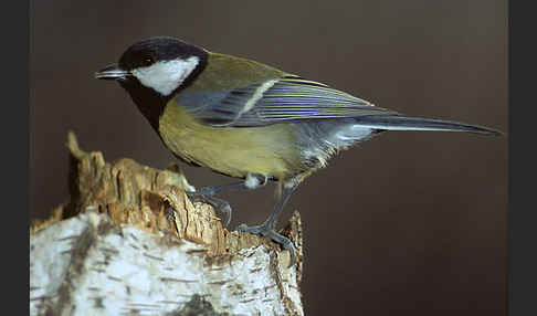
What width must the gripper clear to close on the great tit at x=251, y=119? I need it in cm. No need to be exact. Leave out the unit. 5
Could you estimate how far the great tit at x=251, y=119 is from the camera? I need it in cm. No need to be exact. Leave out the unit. 31
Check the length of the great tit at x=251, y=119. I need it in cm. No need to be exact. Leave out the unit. 14
